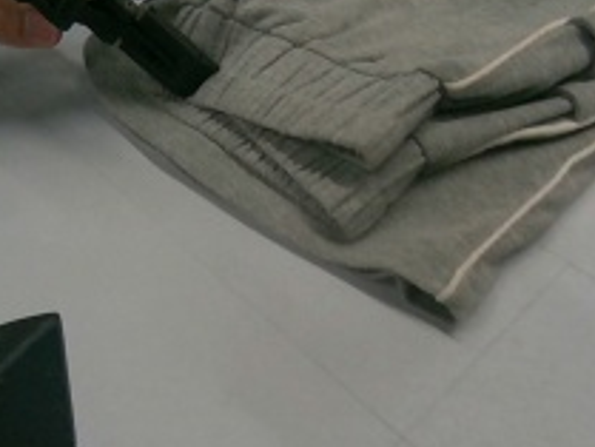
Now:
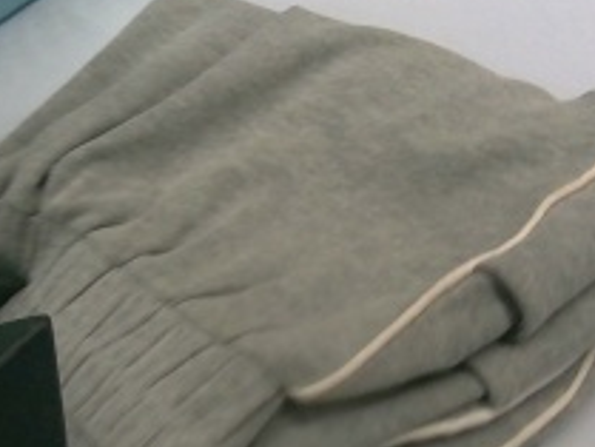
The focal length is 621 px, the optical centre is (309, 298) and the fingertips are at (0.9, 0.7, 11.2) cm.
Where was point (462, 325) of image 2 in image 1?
[558, 55]
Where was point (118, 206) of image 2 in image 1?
[293, 11]
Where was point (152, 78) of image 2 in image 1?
out of view
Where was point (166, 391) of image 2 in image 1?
[351, 103]
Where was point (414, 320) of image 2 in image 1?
[528, 47]
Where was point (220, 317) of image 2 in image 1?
[382, 67]
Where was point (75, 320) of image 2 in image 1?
[269, 79]
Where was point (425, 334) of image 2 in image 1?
[535, 57]
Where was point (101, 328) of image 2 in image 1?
[290, 81]
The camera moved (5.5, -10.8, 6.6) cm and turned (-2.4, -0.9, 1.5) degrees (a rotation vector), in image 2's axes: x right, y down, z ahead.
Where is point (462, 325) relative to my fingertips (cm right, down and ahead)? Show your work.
Same point in image 1: (558, 55)
Lens distortion: small
Without the rotation = (558, 55) rotated by (2.4, 0.9, -1.5) degrees = (567, 16)
Parallax in y = 16 - 325 = -309 px
Pixels from centre = 16 - 298 = -282 px
Depth = (focal length * move down - pixels from centre * move ahead) / parallax = (621 * (-10.8) - (-282) * 6.6) / (-309) = (-6706.8 - (-1861.2)) / (-309) = -4845.6 / (-309) = 15.7 cm
Right of the camera = (x - centre x) * depth / focal length = (462 - 309) * 15.7 / 621 = 3.9 cm
Down from the camera = (y - centre y) * depth / focal length = (325 - 298) * 15.7 / 621 = 0.7 cm
From the fingertips = (right, down, depth) - fingertips = (3.9, 0.7, 15.7) - (0.9, 0.7, 11.2) = (3.0, 0.0, 4.5) cm
Is that point where the fingertips would close? no
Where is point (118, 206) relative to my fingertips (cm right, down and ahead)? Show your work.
Same point in image 1: (293, 11)
Lens distortion: small
Without the rotation = (293, 11) rotated by (2.4, 0.9, -1.5) degrees = (295, -21)
Parallax in y = -21 - 206 = -227 px
Pixels from centre = -21 - 298 = -319 px
Depth = (focal length * move down - pixels from centre * move ahead) / parallax = (621 * (-10.8) - (-319) * 6.6) / (-227) = (-6706.8 - (-2105.4)) / (-227) = -4601.4 / (-227) = 20.3 cm
Right of the camera = (x - centre x) * depth / focal length = (118 - 309) * 20.3 / 621 = -6.2 cm
Down from the camera = (y - centre y) * depth / focal length = (206 - 298) * 20.3 / 621 = -3.0 cm
From the fingertips = (right, down, depth) - fingertips = (-6.2, -3.0, 20.3) - (0.9, 0.7, 11.2) = (-7.1, -3.7, 9.1) cm
Is that point where the fingertips would close? no
